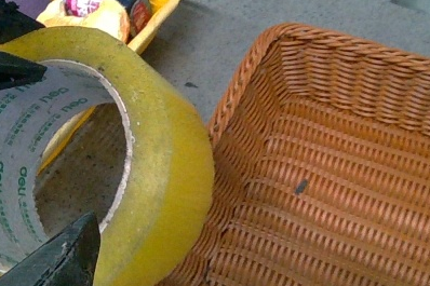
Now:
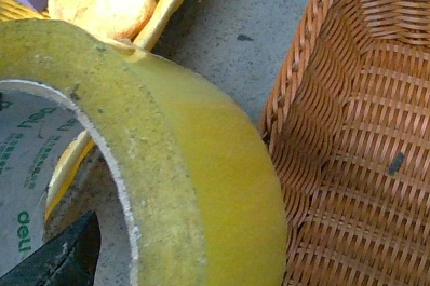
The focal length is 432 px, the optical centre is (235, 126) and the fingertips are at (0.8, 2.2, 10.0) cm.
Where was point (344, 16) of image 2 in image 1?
[269, 74]
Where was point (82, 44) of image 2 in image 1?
[108, 41]
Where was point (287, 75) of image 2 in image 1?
[223, 109]
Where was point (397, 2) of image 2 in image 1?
[308, 68]
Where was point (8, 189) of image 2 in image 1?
[18, 146]
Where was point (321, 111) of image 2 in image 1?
[246, 142]
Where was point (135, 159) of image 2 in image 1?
[135, 101]
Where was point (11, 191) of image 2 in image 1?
[20, 149]
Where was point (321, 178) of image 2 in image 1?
[243, 195]
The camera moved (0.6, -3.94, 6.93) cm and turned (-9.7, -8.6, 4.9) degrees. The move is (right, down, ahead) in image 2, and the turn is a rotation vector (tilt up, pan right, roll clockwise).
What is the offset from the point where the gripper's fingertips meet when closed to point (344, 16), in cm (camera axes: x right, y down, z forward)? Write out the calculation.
Same point in image 1: (269, 74)
Lens distortion: small
Without the rotation = (269, 74) rotated by (9.7, 8.6, -4.9) degrees = (330, -11)
Parallax in y = -11 - 16 = -27 px
Pixels from centre = -11 - 126 = -137 px
Depth = (focal length × move down - pixels from centre × move ahead) / parallax = (432 × (-3.94) - (-137) × 6.93) / (-27) = (-1702.08 - (-949.41)) / (-27) = -752.67 / (-27) = 27.9 cm
Right of the camera = (x - centre x) × depth / focal length = (344 - 235) × 27.9 / 432 = 7.0 cm
Down from the camera = (y - centre y) × depth / focal length = (16 - 126) × 27.9 / 432 = -7.1 cm
Offset = (right, down, depth) - fingertips = (7.0, -7.1, 27.9) - (0.8, 2.2, 10.0) = (6.2, -9.3, 17.9) cm
Would the fingertips close on that exact spot? no
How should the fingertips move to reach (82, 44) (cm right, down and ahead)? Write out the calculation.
Same point in image 1: (108, 41)
Lens distortion: small
Without the rotation = (108, 41) rotated by (9.7, 8.6, -4.9) degrees = (162, -25)
Parallax in x = 162 - 82 = 80 px
Pixels from centre = 162 - 235 = -73 px
Depth = (focal length × move right - pixels from centre × move ahead) / parallax = (432 × 0.6 - (-73) × 6.93) / 80 = (259.2 - (-505.89)) / 80 = 765.09 / 80 = 9.6 cm
Right of the camera = (x - centre x) × depth / focal length = (82 - 235) × 9.6 / 432 = -3.4 cm
Down from the camera = (y - centre y) × depth / focal length = (44 - 126) × 9.6 / 432 = -1.8 cm
Offset = (right, down, depth) - fingertips = (-3.4, -1.8, 9.6) - (0.8, 2.2, 10.0) = (-4.2, -4.0, -0.4) cm
Would the fingertips close on that exact spot? no
